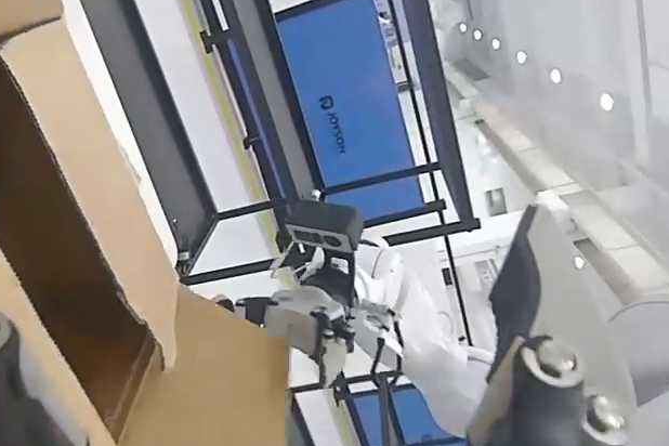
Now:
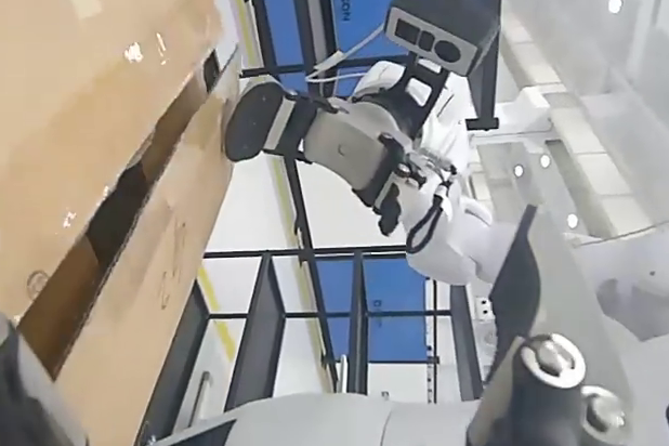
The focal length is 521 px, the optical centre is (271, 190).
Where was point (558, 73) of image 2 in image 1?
[568, 173]
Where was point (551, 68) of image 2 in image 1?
[561, 170]
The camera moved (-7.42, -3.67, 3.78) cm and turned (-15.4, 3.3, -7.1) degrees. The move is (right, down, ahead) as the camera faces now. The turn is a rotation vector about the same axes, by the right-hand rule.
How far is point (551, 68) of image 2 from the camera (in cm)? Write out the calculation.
In image 1: (561, 170)
Lens distortion: small
Without the rotation = (561, 170) rotated by (15.4, -3.3, 7.1) degrees = (542, 63)
Disparity in x = 542 - 551 = -9 px, too small to triangulate
Depth ~ 533.6 cm
